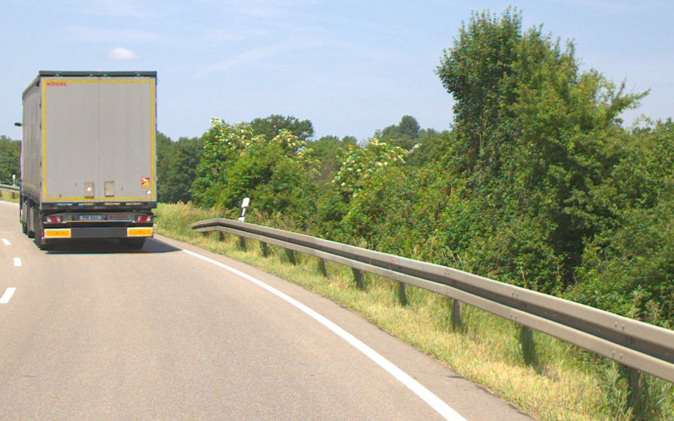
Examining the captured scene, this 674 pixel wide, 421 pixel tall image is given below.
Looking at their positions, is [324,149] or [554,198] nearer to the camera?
[554,198]

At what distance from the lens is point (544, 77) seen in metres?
39.4

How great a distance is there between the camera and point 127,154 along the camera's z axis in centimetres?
4394

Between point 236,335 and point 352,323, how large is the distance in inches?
85.4

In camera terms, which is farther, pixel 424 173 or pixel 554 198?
pixel 424 173

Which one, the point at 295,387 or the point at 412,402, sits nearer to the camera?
the point at 412,402

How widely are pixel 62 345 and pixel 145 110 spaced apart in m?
24.4

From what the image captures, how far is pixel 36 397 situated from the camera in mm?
15141

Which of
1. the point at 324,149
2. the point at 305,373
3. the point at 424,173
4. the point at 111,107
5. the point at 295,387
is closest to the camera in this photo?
the point at 295,387

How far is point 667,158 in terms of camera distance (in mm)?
35939

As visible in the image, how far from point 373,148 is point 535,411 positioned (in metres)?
46.1

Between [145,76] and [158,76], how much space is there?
0.94 ft

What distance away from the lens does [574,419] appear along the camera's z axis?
44.8 feet

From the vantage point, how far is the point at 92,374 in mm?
16943

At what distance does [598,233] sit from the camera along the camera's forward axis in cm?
3784

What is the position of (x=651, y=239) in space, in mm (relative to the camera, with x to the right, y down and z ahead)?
(4740, 429, 31495)

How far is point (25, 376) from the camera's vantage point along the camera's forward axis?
55.4 ft

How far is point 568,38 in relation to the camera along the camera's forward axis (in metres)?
42.2

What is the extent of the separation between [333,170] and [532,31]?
2979 cm

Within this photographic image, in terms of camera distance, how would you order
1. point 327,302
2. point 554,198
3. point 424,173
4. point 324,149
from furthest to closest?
1. point 324,149
2. point 424,173
3. point 554,198
4. point 327,302

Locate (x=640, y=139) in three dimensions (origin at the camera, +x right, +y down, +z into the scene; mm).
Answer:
(5375, -1264, 36966)

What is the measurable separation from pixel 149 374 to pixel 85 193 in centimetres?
2689

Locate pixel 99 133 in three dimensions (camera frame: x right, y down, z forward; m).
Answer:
(-5.06, -1.63, 43.86)
